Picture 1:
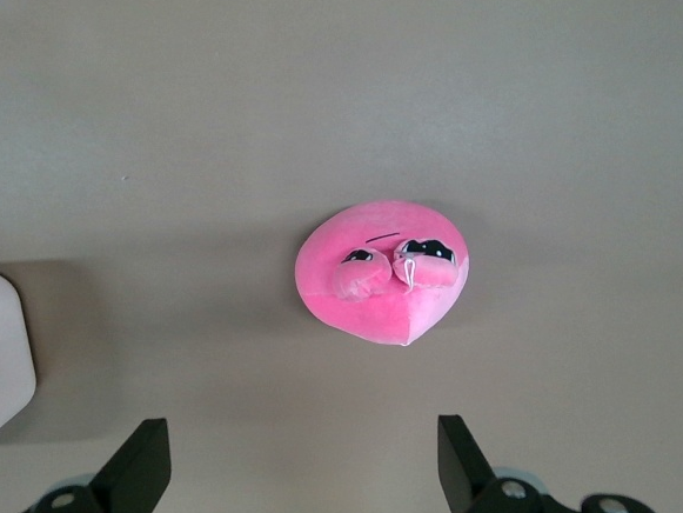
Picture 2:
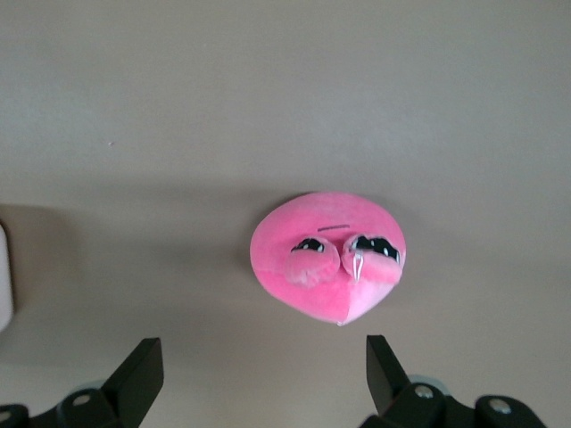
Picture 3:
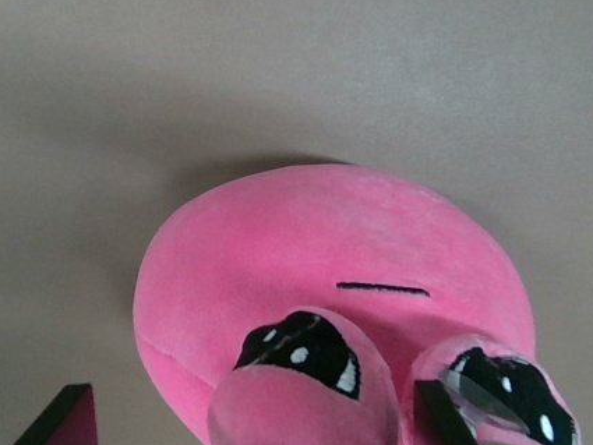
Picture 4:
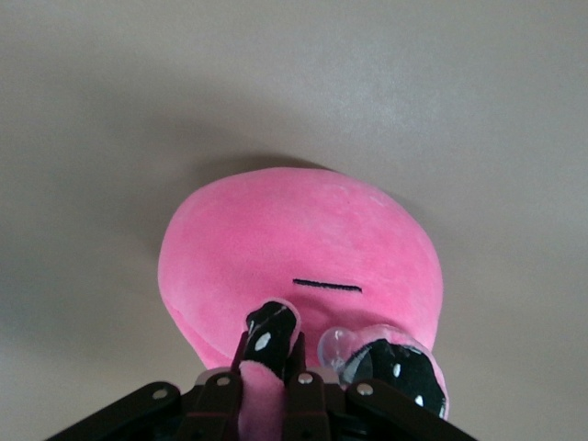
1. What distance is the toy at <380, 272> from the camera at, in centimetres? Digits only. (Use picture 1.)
37.7
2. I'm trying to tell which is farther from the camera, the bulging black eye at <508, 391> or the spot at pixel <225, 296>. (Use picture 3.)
spot at pixel <225, 296>
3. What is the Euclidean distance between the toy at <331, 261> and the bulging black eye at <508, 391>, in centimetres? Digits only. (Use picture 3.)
7.8
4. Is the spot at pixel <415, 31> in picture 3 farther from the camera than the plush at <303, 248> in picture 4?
Yep
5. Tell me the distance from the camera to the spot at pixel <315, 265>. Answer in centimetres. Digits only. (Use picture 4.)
18.9
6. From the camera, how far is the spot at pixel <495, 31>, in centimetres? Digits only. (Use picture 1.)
51.6
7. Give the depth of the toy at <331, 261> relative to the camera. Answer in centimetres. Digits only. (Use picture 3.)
20.6
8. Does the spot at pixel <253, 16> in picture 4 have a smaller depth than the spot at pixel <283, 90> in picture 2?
Yep
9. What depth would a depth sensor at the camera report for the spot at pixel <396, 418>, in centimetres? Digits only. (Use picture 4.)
9.6
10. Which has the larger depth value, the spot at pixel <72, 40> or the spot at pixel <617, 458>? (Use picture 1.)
spot at pixel <617, 458>
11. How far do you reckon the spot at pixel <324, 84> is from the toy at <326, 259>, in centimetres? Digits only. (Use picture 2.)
26.1
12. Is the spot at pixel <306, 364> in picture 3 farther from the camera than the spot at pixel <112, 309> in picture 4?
Nope
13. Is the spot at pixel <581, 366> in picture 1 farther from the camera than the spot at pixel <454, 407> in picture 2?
Yep
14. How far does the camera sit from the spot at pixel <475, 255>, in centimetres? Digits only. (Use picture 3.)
23.0
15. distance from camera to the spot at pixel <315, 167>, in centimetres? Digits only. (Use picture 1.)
54.9
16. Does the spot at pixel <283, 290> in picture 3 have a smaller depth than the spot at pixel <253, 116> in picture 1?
Yep
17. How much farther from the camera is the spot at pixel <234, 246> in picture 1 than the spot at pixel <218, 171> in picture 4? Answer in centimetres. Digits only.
29.3
